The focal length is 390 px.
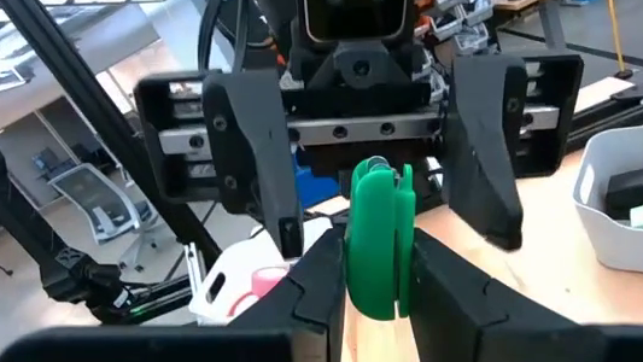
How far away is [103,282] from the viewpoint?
71.4 cm

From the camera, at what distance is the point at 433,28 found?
199.9 cm

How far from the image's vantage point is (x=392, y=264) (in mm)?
91

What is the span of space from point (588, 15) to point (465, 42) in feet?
7.952

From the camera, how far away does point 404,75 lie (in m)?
0.170

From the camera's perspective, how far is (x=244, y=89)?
5.52 inches

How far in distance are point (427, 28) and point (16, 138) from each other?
4654mm

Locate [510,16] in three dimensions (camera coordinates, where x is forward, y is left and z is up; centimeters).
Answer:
(198.6, -99.2, 86.2)

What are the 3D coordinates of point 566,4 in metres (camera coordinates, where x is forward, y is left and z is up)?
(3.993, -2.599, 1.875)

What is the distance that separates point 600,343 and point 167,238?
3978 millimetres

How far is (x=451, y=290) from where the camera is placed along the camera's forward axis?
0.069m

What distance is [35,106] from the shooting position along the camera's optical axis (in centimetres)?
465.2

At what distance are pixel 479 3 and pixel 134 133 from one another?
6.196 feet

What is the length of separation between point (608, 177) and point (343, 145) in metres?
0.382

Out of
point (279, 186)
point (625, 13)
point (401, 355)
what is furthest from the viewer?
point (625, 13)

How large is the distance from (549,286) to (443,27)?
6.119 feet

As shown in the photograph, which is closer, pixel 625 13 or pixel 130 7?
pixel 625 13

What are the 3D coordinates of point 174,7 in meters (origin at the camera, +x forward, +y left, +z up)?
(4.916, 1.844, 2.175)

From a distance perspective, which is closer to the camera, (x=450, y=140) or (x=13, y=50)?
(x=450, y=140)

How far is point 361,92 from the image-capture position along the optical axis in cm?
16.4

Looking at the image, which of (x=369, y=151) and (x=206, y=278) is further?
(x=206, y=278)

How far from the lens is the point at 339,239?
0.096 metres

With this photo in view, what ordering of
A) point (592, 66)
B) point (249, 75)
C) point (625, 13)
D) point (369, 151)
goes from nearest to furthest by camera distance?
1. point (249, 75)
2. point (369, 151)
3. point (592, 66)
4. point (625, 13)
